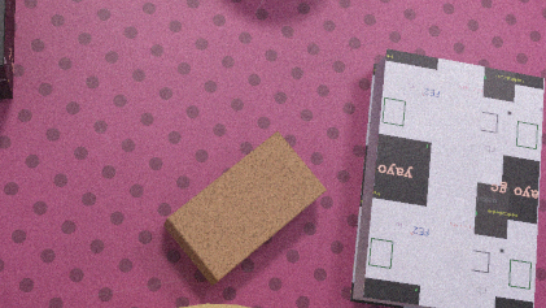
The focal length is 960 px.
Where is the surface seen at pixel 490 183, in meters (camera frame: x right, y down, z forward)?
(0.157, 0.021, 0.691)

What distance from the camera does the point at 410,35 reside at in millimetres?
745

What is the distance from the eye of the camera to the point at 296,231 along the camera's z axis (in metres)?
0.693

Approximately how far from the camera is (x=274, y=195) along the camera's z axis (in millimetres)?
661

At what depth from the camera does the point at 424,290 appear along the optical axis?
664mm

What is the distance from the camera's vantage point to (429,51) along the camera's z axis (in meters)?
0.745

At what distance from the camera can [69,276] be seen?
0.658 meters

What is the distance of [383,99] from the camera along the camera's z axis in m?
0.691

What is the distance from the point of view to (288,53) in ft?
2.373

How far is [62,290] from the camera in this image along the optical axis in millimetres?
655
